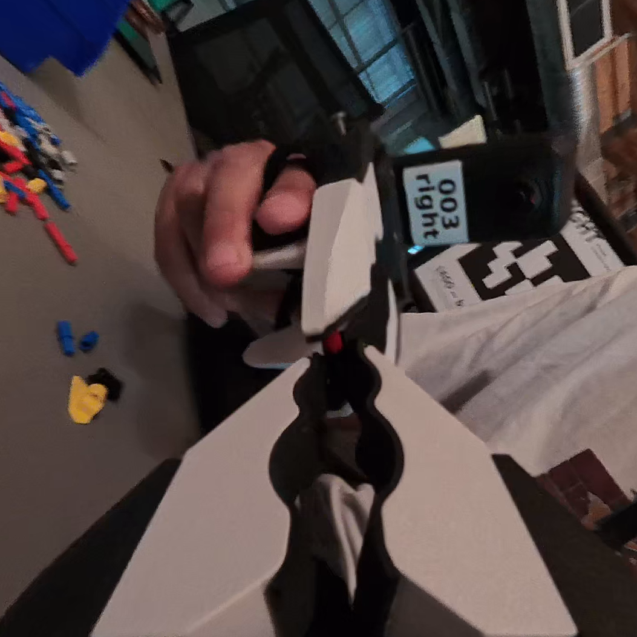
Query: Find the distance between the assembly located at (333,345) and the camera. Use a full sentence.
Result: Seen from the camera, the assembly located at (333,345) lies at a depth of 13.4 cm.
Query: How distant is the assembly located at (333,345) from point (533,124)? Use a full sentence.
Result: From point (533,124) to the assembly located at (333,345) it is 577.3 cm.
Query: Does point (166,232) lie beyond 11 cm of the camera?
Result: yes
